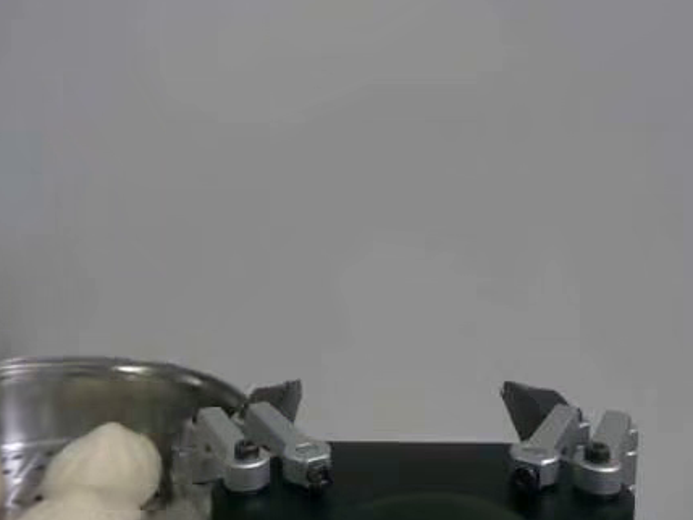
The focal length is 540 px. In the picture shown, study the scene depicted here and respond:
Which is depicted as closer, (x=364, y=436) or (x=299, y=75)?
(x=364, y=436)

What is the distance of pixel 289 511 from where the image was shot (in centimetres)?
13.6

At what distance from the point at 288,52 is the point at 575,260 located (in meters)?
0.400

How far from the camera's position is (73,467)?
367 mm

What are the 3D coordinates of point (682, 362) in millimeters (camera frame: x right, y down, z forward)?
(261, 80, 397)

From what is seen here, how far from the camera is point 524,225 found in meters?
0.472

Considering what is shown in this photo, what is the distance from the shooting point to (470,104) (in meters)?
0.504

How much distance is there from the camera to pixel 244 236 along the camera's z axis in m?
0.669

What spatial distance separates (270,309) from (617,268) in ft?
1.273

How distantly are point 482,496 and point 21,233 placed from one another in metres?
1.033

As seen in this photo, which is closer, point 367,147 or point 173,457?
point 173,457

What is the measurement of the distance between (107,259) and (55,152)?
22.1cm

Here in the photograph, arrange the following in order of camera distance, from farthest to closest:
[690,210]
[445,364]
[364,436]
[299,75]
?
1. [299,75]
2. [364,436]
3. [445,364]
4. [690,210]

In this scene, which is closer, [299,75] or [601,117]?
[601,117]

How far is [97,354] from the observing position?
85.5 centimetres

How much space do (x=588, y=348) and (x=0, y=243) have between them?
3.356 ft

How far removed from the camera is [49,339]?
93.4 cm

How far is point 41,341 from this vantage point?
3.106 feet

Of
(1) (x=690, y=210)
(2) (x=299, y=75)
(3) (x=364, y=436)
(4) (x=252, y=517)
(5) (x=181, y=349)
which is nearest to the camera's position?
(4) (x=252, y=517)

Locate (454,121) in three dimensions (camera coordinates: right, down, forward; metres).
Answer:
(0.105, -0.133, 0.513)

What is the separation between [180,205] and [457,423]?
0.464 meters

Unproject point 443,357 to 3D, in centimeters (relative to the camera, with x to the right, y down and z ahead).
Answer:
(9.5, 9.5, 51.8)

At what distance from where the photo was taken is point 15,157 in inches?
38.52
